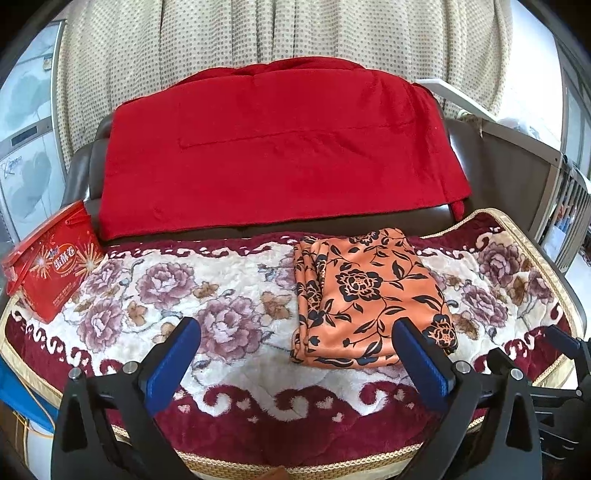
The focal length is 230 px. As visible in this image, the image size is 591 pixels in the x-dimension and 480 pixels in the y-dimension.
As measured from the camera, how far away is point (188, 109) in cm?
60.9

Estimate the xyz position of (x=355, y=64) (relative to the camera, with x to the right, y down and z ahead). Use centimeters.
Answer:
(24.8, -74.7, 64.6)

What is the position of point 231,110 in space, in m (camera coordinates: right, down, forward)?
(-0.200, -0.460, 0.611)

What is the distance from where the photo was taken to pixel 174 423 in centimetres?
24.3

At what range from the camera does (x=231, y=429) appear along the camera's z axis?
244 millimetres

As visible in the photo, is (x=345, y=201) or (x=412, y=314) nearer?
(x=412, y=314)

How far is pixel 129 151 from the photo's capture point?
2.019ft

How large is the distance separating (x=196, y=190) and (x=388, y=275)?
0.57 metres

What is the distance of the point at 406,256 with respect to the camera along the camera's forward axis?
1.358 ft

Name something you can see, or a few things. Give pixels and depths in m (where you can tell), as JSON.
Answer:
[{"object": "folded orange floral garment", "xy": [365, 295], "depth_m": 0.356}, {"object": "red throw", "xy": [277, 147], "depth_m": 0.620}, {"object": "floral blanket", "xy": [166, 288], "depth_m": 0.462}, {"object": "red box", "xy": [55, 258]}, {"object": "dotted curtain", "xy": [277, 33]}]

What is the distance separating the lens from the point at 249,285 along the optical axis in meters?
0.46

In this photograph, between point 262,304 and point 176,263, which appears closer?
point 262,304

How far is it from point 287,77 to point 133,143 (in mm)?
601

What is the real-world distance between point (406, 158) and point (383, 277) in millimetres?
451

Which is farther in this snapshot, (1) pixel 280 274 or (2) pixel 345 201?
(2) pixel 345 201

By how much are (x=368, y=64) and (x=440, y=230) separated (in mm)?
788

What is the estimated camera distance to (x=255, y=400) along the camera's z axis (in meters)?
0.28

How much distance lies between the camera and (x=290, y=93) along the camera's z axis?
1.974 feet
